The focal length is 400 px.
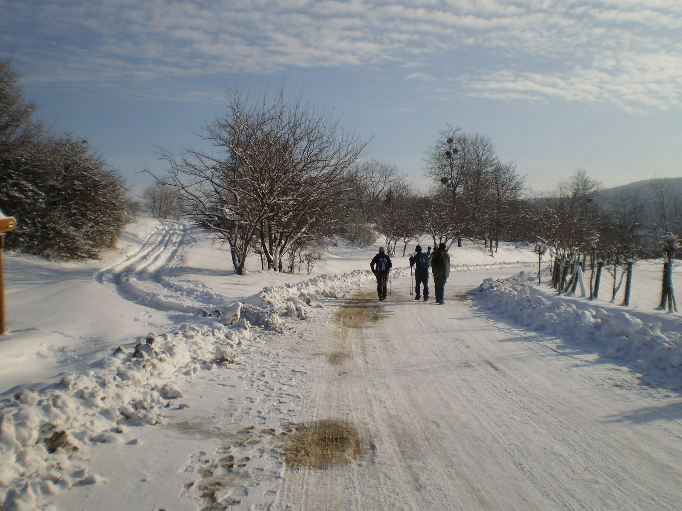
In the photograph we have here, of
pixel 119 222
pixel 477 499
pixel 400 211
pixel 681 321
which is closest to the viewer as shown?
pixel 477 499

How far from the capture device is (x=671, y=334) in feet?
20.8

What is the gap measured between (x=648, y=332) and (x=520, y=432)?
3.99m

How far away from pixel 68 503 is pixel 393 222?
138 feet

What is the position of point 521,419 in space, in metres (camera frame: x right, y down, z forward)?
(1.93, 1.75, 4.28)

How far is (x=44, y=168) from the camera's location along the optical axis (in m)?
24.8

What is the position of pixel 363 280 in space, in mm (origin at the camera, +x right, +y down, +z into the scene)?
(1088, 1234, 19484)

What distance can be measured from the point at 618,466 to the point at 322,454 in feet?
8.25

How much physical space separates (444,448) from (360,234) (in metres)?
43.8

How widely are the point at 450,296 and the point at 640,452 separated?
1046 centimetres

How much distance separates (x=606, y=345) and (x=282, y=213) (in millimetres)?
14528

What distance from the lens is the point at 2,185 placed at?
74.1 ft

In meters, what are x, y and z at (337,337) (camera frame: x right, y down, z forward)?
(-0.07, 1.64, 8.06)

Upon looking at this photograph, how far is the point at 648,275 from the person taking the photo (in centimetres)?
2319

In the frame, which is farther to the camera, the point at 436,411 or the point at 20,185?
the point at 20,185

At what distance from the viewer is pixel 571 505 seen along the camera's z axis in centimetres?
289

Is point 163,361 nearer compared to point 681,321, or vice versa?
point 163,361

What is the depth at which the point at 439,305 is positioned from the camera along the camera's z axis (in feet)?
39.0

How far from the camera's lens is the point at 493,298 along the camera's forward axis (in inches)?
489

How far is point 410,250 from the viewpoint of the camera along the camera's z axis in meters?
46.3

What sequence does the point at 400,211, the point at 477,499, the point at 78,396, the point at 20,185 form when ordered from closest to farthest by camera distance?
the point at 477,499 < the point at 78,396 < the point at 20,185 < the point at 400,211

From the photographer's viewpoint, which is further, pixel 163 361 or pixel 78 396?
pixel 163 361

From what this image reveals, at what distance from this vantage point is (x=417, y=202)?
186 ft
